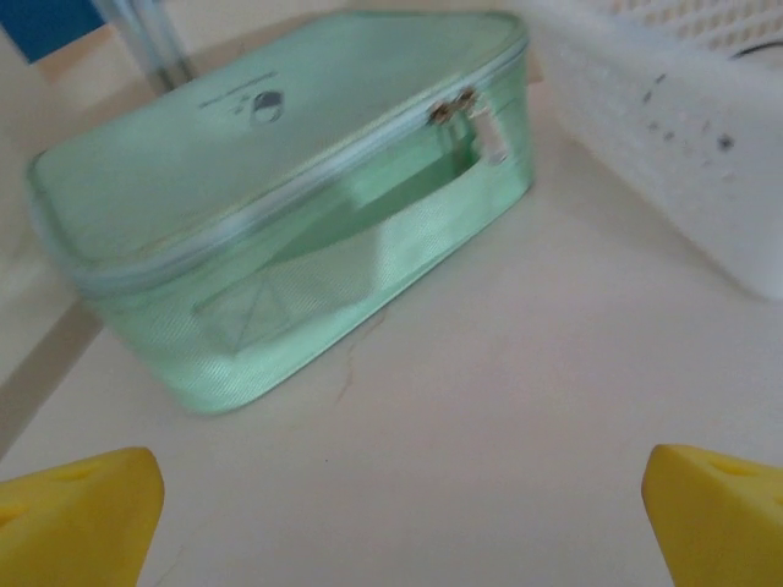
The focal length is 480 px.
can you tell me if the white perforated plastic basket at x=667, y=86 is down or up from the green pouch in the picture?
=> up
If the white perforated plastic basket at x=667, y=86 were picked up and set down at the green pouch, which way would it have moved across the image: left or right?
=> left
Check this for me: is the green pouch wider than 420mm?
=> no
